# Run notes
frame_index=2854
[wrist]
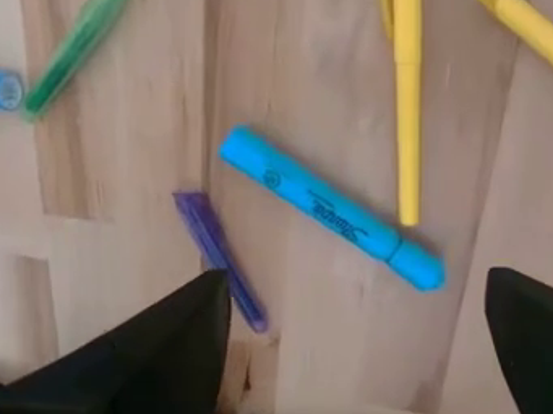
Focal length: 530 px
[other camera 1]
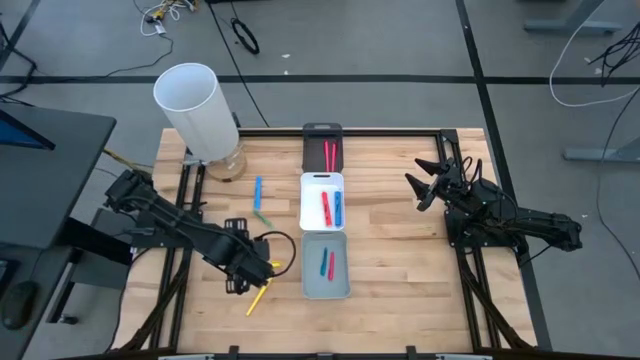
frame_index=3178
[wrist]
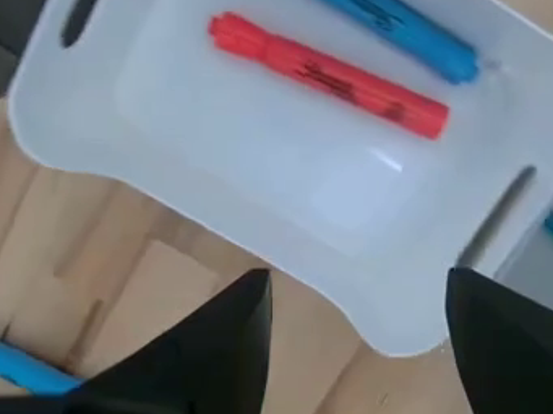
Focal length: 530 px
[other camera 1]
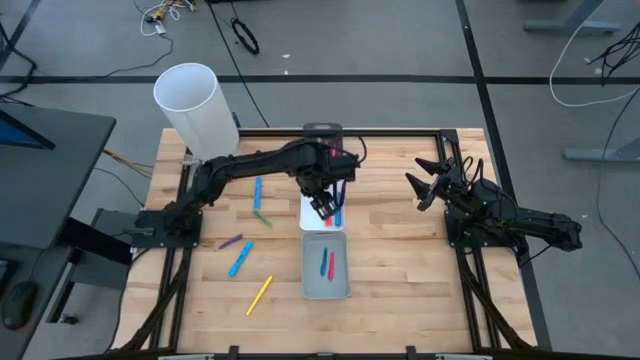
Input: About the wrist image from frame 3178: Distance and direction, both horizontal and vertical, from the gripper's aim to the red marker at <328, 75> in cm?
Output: 0.5 centimetres left, 2.8 centimetres up
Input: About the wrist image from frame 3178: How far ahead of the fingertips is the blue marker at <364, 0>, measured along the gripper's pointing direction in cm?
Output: About 16.0 centimetres
